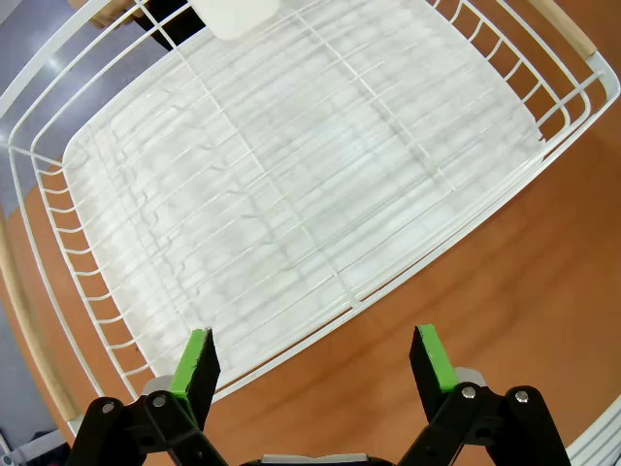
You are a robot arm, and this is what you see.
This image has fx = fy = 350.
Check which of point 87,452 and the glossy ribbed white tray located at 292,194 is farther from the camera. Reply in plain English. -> Between point 87,452 and the glossy ribbed white tray located at 292,194, the greater distance from the camera belongs to the glossy ribbed white tray located at 292,194.
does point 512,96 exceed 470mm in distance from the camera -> Nope
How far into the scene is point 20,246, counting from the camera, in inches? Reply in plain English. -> In camera coordinates, point 20,246 has a depth of 13.6in.
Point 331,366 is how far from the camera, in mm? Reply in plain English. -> In this image, the depth of point 331,366 is roughly 283mm.
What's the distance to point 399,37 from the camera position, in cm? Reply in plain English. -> The distance from the camera to point 399,37 is 30.9cm.
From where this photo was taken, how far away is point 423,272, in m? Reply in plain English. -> Measured from the camera, point 423,272 is 0.282m away.
